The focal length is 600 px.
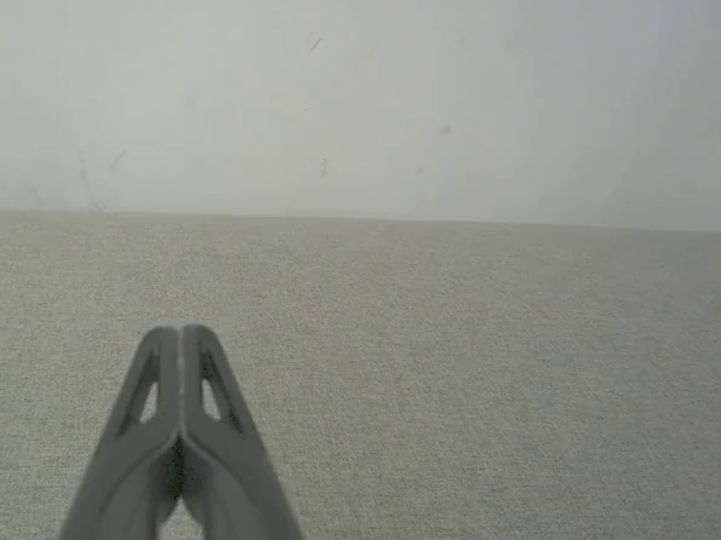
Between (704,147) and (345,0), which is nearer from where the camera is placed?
(345,0)

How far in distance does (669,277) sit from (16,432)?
1.531 feet

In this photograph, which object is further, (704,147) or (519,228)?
(704,147)

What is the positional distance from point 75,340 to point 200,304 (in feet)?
0.264

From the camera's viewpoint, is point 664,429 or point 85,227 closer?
point 664,429

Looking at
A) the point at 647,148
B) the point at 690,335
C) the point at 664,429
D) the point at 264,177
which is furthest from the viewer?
the point at 647,148

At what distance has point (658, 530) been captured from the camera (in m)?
0.291

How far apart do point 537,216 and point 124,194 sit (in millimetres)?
481

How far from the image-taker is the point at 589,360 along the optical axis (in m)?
0.384

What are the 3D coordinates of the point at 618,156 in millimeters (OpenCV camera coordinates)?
(280, -128, 760)

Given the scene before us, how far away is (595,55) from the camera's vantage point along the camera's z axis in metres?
0.683

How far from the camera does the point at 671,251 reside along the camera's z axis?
1.853 feet

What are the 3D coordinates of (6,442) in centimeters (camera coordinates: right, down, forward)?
(-15.9, 8.0, 24.6)

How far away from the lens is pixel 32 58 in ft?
1.735

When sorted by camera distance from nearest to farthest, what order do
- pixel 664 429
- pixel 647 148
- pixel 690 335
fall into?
pixel 664 429
pixel 690 335
pixel 647 148

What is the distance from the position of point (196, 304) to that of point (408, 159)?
0.394 metres

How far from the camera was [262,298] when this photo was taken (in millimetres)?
379

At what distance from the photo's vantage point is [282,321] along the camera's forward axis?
36.0cm

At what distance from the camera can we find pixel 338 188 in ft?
2.273

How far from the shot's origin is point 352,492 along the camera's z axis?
267 mm

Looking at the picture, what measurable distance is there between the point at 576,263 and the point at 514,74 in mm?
256

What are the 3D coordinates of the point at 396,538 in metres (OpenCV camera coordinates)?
(0.013, 0.109, 0.257)

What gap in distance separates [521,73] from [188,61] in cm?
34.3
